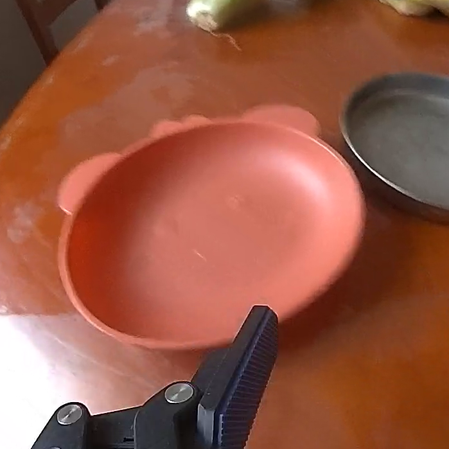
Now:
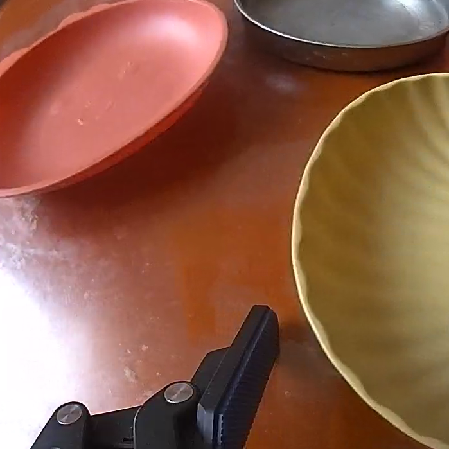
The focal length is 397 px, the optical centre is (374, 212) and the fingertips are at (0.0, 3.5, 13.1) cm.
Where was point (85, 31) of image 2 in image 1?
[186, 145]
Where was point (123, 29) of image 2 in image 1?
[230, 151]
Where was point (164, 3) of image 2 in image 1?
[277, 133]
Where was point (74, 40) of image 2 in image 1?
[175, 154]
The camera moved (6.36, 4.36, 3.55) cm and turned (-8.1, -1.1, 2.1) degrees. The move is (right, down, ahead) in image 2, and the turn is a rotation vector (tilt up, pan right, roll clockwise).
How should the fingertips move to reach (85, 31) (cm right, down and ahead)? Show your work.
Same point in image 1: (186, 145)
Lens distortion: too large to triangulate
Depth ≈ 17.1 cm
Right of the camera ≈ -17.2 cm
Down from the camera ≈ -10.8 cm
Offset = (right, down, depth) - fingertips = (-17.2, -10.8, 17.1) - (0.0, 3.5, 13.1) = (-17.2, -14.3, 4.0) cm
Between the fingers? no
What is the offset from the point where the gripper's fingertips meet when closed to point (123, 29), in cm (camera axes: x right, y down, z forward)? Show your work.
Same point in image 1: (230, 151)
Lens distortion: too large to triangulate
Depth ≈ 18.0 cm
Right of the camera ≈ -14.7 cm
Down from the camera ≈ -10.8 cm
Offset = (right, down, depth) - fingertips = (-14.7, -10.8, 18.0) - (0.0, 3.5, 13.1) = (-14.7, -14.3, 4.9) cm
Between the fingers? no
